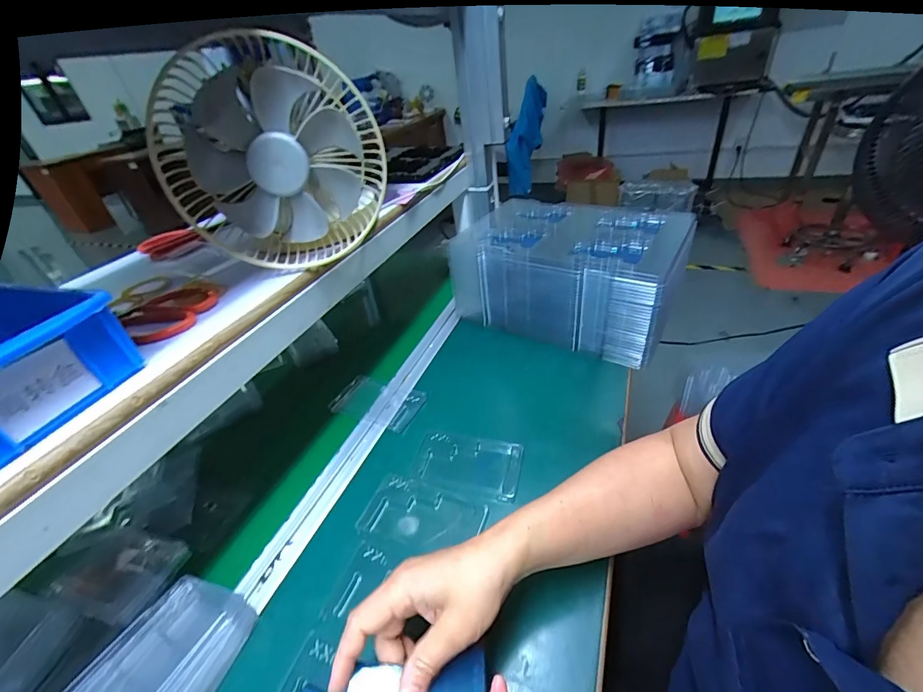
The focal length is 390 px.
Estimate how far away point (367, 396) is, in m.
0.576
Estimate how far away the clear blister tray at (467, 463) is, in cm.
47.4
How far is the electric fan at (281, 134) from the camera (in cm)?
39.1
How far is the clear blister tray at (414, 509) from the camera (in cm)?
42.7
